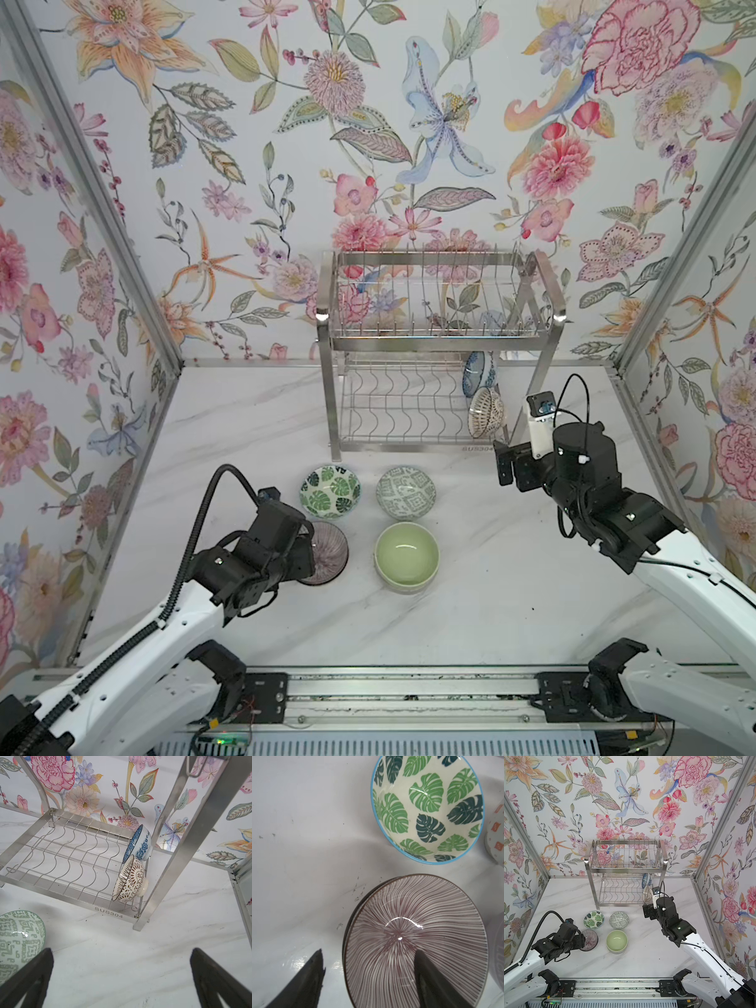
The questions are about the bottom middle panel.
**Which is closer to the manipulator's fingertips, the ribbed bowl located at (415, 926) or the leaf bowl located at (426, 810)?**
The ribbed bowl.

